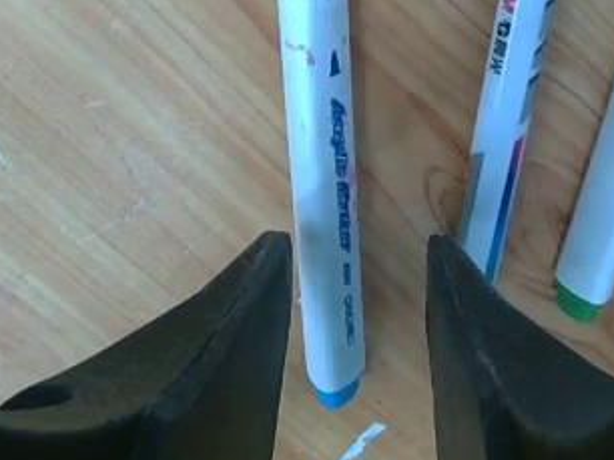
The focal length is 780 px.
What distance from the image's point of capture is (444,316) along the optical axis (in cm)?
10.9

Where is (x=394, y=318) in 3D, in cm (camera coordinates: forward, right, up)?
(17.9, 2.0, -2.0)

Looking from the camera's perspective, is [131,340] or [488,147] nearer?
[131,340]

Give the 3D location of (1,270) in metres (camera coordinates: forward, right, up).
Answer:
(0.175, -0.064, -0.008)

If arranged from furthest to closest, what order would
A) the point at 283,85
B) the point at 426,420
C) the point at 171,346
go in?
the point at 426,420 → the point at 283,85 → the point at 171,346

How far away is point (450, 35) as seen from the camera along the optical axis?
0.14 meters

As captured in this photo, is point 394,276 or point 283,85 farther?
point 394,276

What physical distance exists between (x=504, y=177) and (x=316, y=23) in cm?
4.8

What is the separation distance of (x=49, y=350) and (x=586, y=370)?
0.442 ft

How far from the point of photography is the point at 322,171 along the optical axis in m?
0.15

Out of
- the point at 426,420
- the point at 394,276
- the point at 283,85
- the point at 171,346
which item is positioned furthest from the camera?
the point at 426,420

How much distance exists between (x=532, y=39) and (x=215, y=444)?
90 mm

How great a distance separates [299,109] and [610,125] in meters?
0.06

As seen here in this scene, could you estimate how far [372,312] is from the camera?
7.00 inches

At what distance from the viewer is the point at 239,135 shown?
15.8cm

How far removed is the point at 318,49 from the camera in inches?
5.35

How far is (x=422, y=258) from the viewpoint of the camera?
0.559ft

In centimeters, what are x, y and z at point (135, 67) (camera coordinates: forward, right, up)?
(15.1, -3.3, 3.1)

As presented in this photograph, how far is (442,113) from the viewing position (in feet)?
0.50

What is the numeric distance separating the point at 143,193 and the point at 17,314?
0.138 feet

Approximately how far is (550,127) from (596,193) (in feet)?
0.05

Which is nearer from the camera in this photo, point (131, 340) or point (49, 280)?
point (131, 340)

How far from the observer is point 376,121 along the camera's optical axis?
15.5 centimetres
